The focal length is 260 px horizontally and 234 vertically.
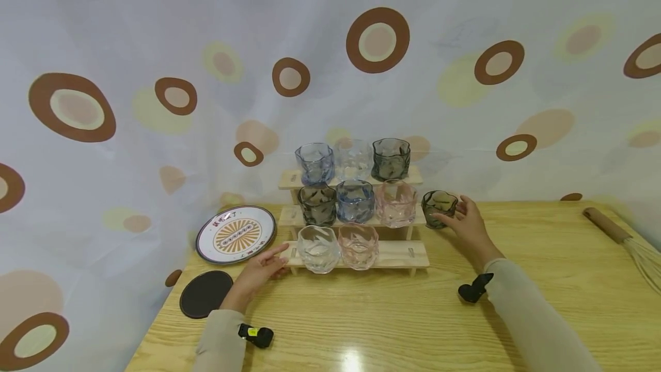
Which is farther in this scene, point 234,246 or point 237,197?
point 237,197

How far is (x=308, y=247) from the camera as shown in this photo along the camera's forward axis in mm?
524

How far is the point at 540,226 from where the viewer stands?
58.2 centimetres

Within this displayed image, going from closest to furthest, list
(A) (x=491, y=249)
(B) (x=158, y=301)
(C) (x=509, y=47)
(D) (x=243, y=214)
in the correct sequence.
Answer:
(C) (x=509, y=47) → (A) (x=491, y=249) → (B) (x=158, y=301) → (D) (x=243, y=214)

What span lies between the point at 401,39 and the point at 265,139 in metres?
0.333

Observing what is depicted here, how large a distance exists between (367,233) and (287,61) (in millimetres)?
380

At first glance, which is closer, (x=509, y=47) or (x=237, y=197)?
(x=509, y=47)

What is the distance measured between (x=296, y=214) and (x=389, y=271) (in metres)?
0.235

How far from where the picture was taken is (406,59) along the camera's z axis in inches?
17.20

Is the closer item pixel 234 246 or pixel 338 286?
pixel 338 286

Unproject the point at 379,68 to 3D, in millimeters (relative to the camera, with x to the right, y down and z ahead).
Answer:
(96, -230, 448)

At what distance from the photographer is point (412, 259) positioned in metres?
0.500

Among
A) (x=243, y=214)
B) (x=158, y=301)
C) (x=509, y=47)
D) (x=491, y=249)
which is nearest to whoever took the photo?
(x=509, y=47)

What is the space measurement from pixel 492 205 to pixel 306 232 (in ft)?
1.542

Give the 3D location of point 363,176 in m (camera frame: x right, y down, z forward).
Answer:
(0.080, -0.024, 0.526)

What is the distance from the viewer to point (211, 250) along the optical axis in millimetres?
616

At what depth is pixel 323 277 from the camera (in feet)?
1.764

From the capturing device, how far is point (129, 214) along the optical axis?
46.2 centimetres

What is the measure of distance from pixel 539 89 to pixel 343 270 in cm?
52.5

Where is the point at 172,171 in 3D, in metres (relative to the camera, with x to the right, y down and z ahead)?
(-0.317, -0.036, 0.533)

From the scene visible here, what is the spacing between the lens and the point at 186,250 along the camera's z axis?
606mm

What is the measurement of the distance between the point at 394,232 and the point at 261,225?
353mm

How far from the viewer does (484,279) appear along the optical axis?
430mm
